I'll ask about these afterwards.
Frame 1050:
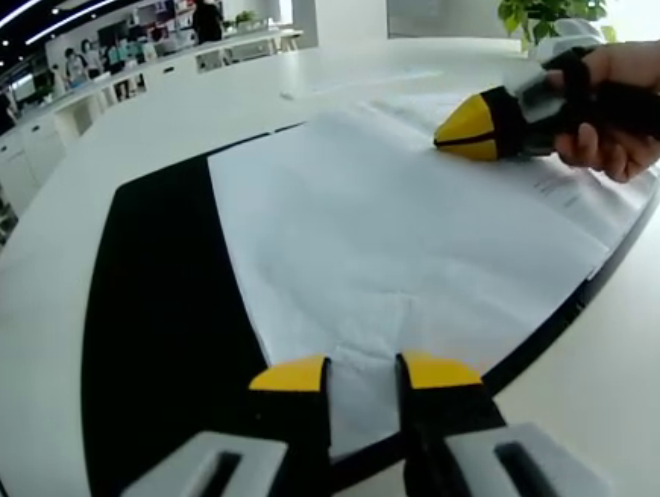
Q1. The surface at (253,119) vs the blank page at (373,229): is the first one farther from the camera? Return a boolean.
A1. True

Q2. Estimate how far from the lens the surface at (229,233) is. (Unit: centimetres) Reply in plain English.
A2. It's about 20.5cm away.

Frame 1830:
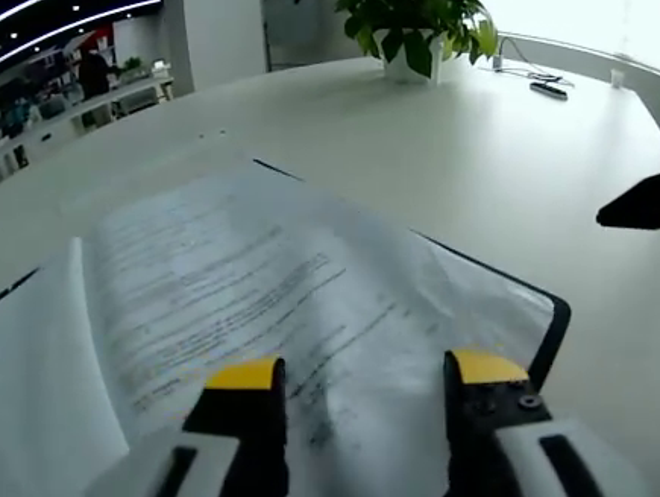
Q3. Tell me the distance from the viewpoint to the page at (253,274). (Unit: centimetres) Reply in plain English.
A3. The camera is 17.5cm from the page at (253,274).

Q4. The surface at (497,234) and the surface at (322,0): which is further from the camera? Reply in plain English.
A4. I think the surface at (322,0).

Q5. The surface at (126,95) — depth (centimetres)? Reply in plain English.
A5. Around 177.2cm.

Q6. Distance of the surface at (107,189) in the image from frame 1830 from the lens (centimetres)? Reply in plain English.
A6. The surface at (107,189) in the image from frame 1830 sits about 32.7cm away.

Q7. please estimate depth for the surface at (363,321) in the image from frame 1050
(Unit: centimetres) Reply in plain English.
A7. Depth: 14.1cm.

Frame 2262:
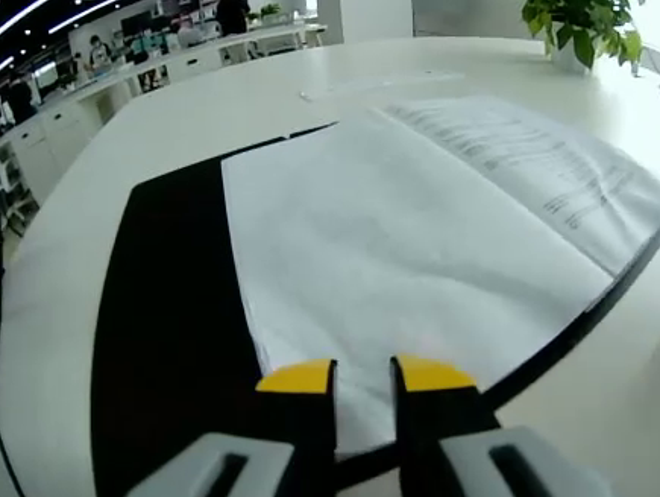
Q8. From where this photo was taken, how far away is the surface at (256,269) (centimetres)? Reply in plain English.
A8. 19.1cm, roughly.

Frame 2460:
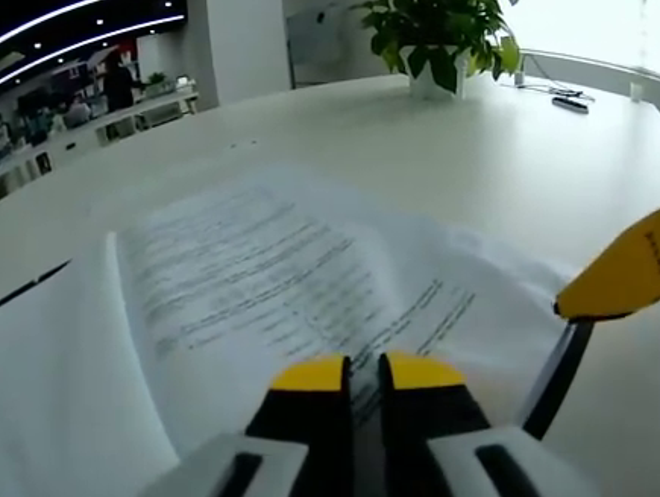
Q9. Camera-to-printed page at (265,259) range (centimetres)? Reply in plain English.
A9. Maybe 19.1cm.

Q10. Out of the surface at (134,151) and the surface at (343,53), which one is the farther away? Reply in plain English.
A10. The surface at (343,53) is further away.

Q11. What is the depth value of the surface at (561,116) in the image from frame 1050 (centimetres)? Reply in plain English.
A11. Roughly 16.1cm from the viewpoint.

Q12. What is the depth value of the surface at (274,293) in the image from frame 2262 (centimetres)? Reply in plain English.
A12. Depth: 17.5cm.

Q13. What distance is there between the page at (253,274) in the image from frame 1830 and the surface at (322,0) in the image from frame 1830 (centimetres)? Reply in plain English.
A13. About 316.4cm apart.

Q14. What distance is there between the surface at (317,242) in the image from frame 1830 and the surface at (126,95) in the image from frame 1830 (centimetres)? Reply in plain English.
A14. That's roughly 241.0cm.

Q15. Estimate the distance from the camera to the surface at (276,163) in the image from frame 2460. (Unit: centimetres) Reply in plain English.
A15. The camera is 35.8cm from the surface at (276,163) in the image from frame 2460.

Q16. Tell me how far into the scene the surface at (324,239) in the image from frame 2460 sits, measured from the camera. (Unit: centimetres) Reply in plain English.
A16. It's 20.4cm away.

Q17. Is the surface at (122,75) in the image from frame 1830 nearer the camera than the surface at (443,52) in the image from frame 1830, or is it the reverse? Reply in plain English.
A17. I'd say the surface at (443,52) in the image from frame 1830.

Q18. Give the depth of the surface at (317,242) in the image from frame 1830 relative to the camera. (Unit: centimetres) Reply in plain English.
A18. That's 19.3cm.

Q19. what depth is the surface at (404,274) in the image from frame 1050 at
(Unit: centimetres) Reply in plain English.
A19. Somewhere near 15.7cm.

